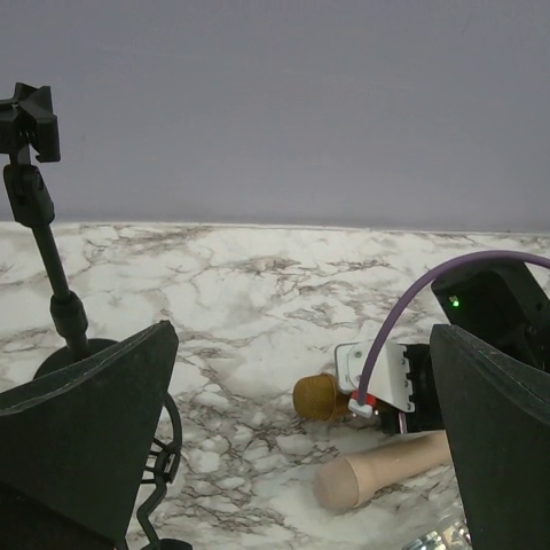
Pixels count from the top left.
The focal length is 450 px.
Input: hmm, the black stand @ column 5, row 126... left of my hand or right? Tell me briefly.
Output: The black stand @ column 5, row 126? left.
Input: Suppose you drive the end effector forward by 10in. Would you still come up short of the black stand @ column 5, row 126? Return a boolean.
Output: False
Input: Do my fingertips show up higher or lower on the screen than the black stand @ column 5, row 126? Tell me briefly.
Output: In the image, the fingertips appear lower than the black stand @ column 5, row 126.
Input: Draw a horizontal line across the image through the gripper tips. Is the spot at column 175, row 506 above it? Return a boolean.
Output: False.
